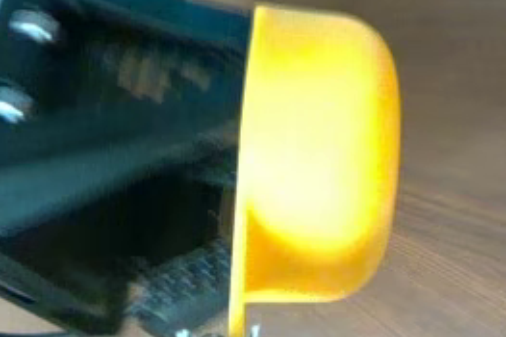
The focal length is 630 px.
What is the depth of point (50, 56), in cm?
13.8
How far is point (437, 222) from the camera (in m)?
0.397
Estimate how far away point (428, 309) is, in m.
0.369
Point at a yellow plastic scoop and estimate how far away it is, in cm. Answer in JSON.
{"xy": [320, 104], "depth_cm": 10.6}
